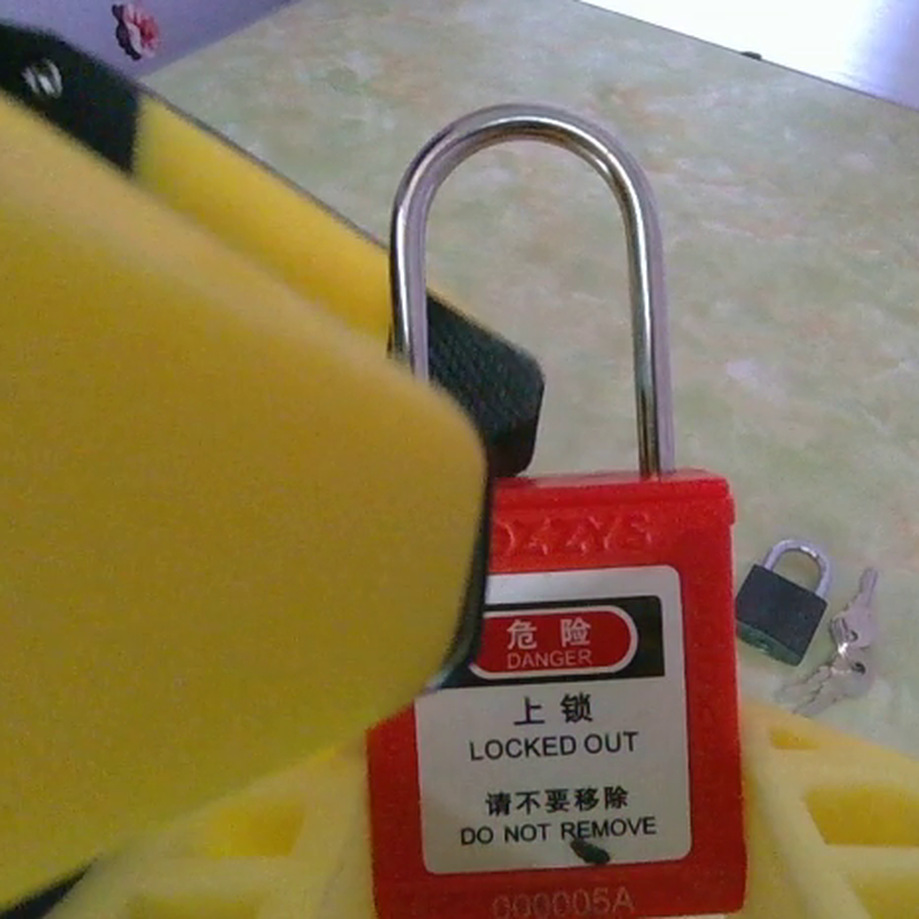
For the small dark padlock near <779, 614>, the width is 31 mm.
